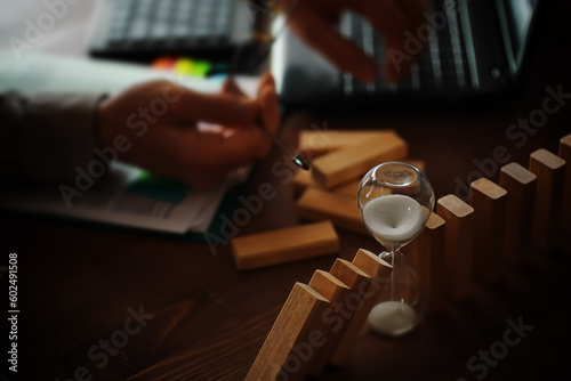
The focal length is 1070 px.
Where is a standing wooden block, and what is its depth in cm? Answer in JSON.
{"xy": [367, 300], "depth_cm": 57.5}
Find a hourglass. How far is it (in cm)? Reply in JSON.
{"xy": [394, 230], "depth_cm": 56.6}
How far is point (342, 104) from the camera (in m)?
0.792
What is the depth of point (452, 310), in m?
0.630
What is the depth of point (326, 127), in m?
0.780
